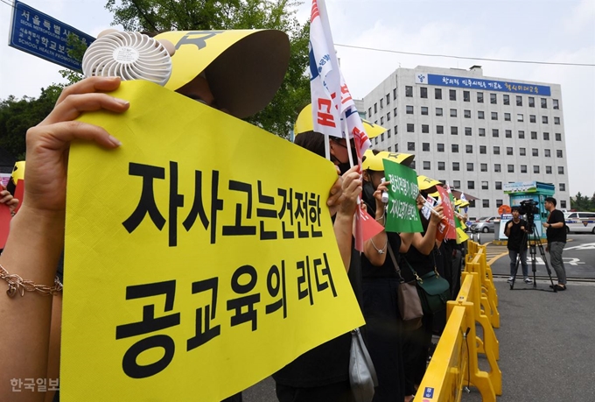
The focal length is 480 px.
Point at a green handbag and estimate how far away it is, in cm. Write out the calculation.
Pixel: (431, 291)
Opposite edges: (403, 258), (441, 310)
Span in the image = sqrt((441 - 403)^2 + (310 - 258)^2) = 64 px
Actual span: about 24.0 cm
Distance = focal length * actual span / span in the image = 480 * 24.0 / 64 = 180.0 cm
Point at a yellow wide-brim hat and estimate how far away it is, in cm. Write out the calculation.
Pixel: (232, 65)
Opposite edges: (155, 37), (284, 74)
Span in the image = sqrt((284 - 155)^2 + (74 - 37)^2) = 134 px
Actual span: about 23.8 cm
Distance = focal length * actual span / span in the image = 480 * 23.8 / 134 = 85.3 cm
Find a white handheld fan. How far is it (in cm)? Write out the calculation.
Pixel: (129, 57)
Opposite edges: (85, 53), (171, 60)
Span in the image = sqrt((171 - 85)^2 + (60 - 53)^2) = 86 px
Actual span: about 11.3 cm
Distance = focal length * actual span / span in the image = 480 * 11.3 / 86 = 63.1 cm
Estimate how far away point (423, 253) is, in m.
1.863
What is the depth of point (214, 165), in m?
0.694
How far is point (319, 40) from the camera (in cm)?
95.0
